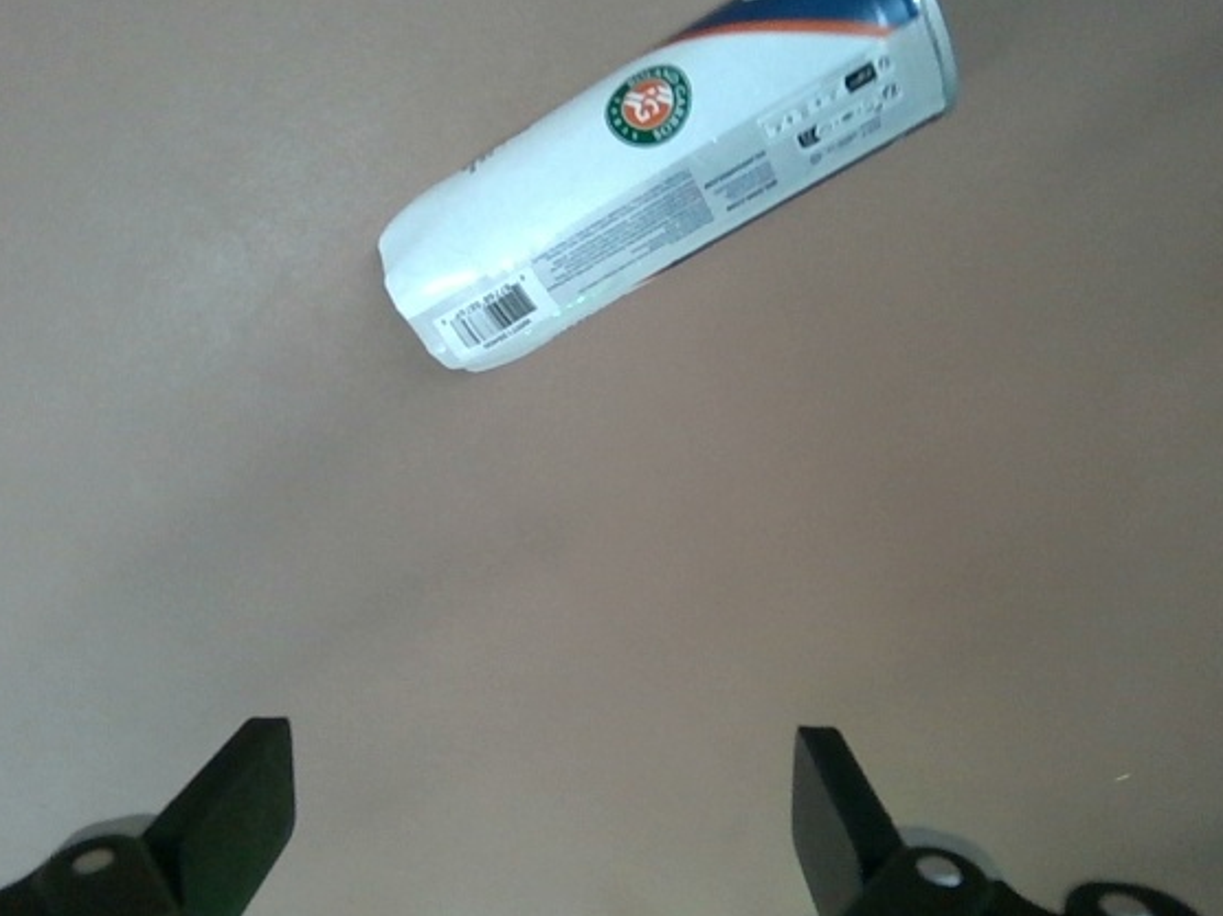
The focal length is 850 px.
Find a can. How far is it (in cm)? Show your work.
Pixel: (668, 148)
Edges: (618, 70), (719, 237)
Size in pixels = √((719 − 618)² + (237 − 70)²) = 195 px
Real size ≈ 6.8 cm
Distance from the camera = focal length × real size / size in pixels = 850 × 6.8 / 195 = 29.6 cm
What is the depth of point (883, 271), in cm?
38.0
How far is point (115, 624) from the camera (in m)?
0.478
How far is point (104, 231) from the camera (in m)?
0.377
